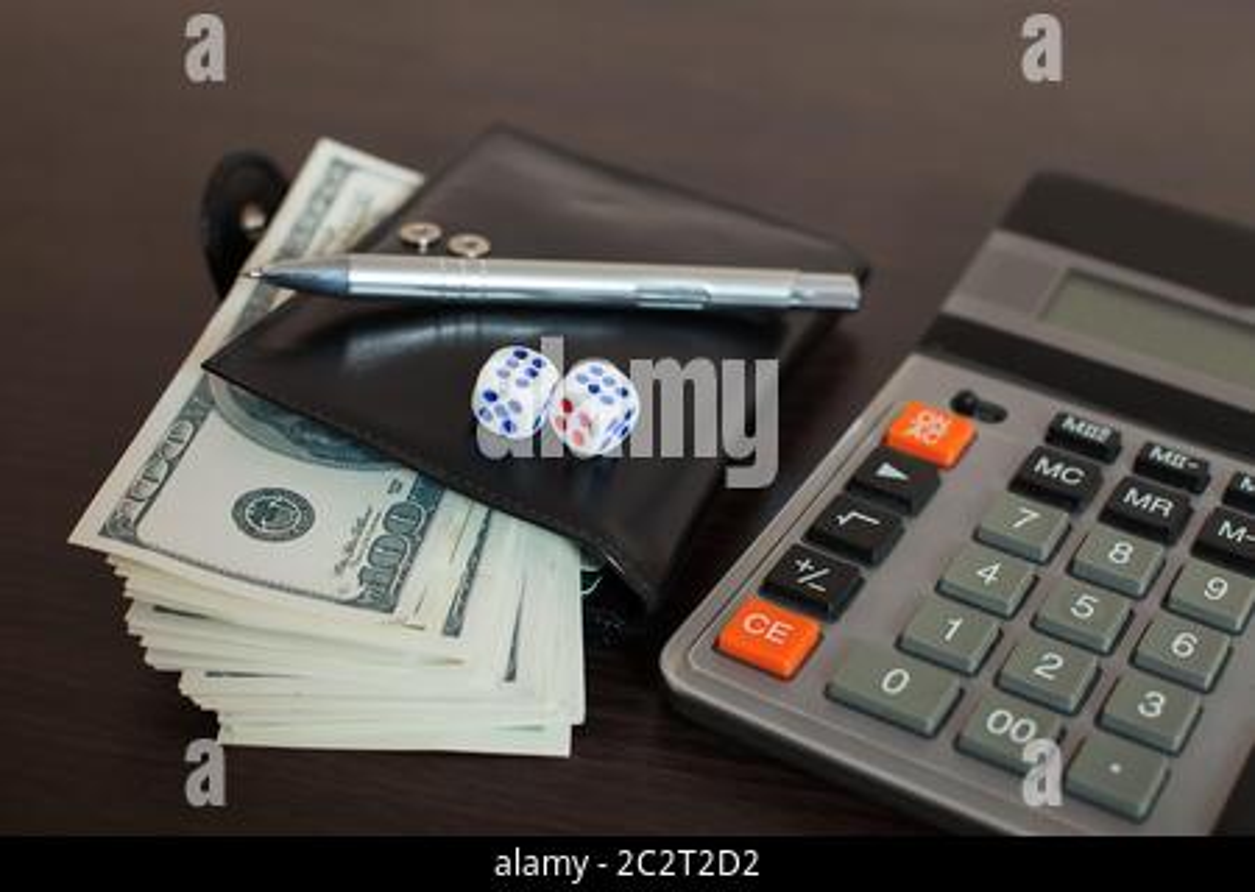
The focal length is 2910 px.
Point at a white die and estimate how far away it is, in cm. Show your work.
Position in the image: (595, 408)
Endpoints: (581, 455), (609, 363)
Apparent size = sqrt((609 - 581)^2 + (455 - 363)^2) = 96 px
True size: about 1.9 cm
Distance = focal length * true size / apparent size = 2910 * 1.9 / 96 = 57.6 cm
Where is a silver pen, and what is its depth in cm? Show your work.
Position in the image: (559, 282)
Endpoints: (252, 271), (860, 294)
Apparent size = sqrt((860 - 252)^2 + (294 - 271)^2) = 608 px
True size: about 13.1 cm
Distance = focal length * true size / apparent size = 2910 * 13.1 / 608 = 62.7 cm
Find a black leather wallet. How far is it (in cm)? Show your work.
Position in the image: (447, 347)
Endpoints: (218, 374), (865, 268)
Apparent size = sqrt((865 - 218)^2 + (374 - 268)^2) = 656 px
True size: about 13.7 cm
Distance = focal length * true size / apparent size = 2910 * 13.7 / 656 = 60.8 cm
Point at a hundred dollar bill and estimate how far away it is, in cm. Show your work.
Position in the image: (299, 475)
Endpoints: (316, 146), (338, 625)
Apparent size = sqrt((338 - 316)^2 + (625 - 146)^2) = 480 px
True size: about 9.7 cm
Distance = focal length * true size / apparent size = 2910 * 9.7 / 480 = 58.8 cm
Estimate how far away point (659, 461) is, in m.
0.60
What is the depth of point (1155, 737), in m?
0.55
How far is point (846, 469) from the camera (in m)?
0.61
